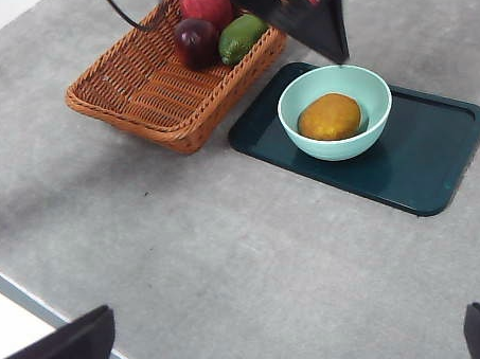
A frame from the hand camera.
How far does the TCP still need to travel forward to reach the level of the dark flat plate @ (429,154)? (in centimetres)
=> 39.6 centimetres more.
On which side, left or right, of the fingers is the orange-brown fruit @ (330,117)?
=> Right.
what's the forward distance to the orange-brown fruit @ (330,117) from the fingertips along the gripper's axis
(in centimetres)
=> Roughly 40.7 centimetres.
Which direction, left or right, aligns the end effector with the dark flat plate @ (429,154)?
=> Right.
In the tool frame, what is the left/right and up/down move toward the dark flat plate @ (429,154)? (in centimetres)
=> Go 15.1 centimetres right and 6.3 centimetres down.
